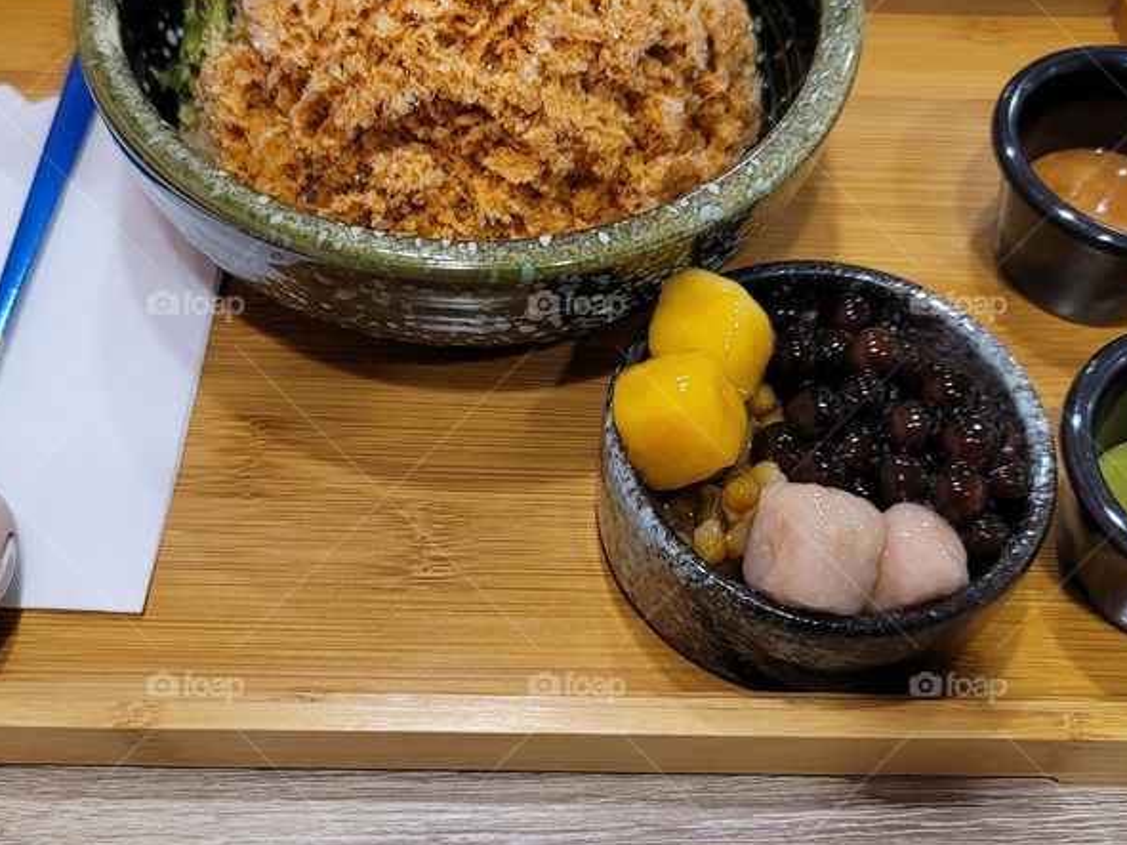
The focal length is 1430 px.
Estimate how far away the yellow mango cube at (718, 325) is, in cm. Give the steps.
Endpoints: (656, 302), (772, 355)
Real size ≈ 2.7 cm
Size in pixels = √((772 - 656)² + (355 - 302)²) = 128 px
Depth = focal length × real size / size in pixels = 1430 × 2.7 / 128 = 30.2 cm
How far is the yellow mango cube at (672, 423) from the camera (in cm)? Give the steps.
Endpoints: (611, 422), (750, 422)
Real size ≈ 2.8 cm
Size in pixels = 750 - 611 = 139 px
Depth = focal length × real size / size in pixels = 1430 × 2.8 / 139 = 28.8 cm
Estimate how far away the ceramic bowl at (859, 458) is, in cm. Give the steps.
Endpoints: (599, 475), (1055, 475)
Real size ≈ 9.6 cm
Size in pixels = 1055 - 599 = 456 px
Depth = focal length × real size / size in pixels = 1430 × 9.6 / 456 = 30.1 cm
